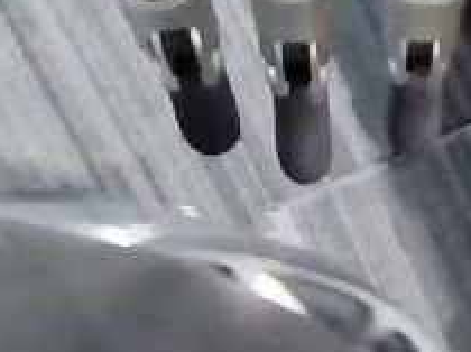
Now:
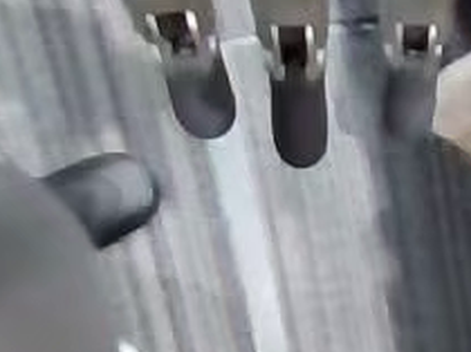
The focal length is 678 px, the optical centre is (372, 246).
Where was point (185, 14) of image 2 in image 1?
on the gripper
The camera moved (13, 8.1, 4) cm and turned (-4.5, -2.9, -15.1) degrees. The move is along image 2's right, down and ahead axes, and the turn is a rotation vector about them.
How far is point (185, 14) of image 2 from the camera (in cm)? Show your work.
Same point in image 1: it moves with the camera, so can't triangulate
Depth by eye: about 13.2 cm
